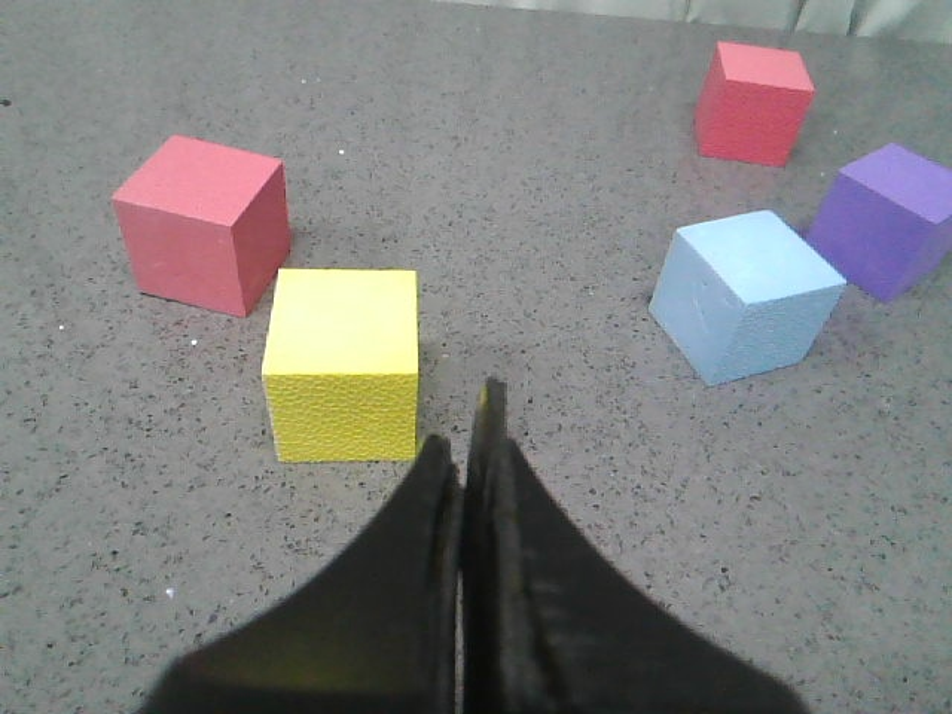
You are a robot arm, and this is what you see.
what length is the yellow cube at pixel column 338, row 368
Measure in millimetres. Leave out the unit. 83
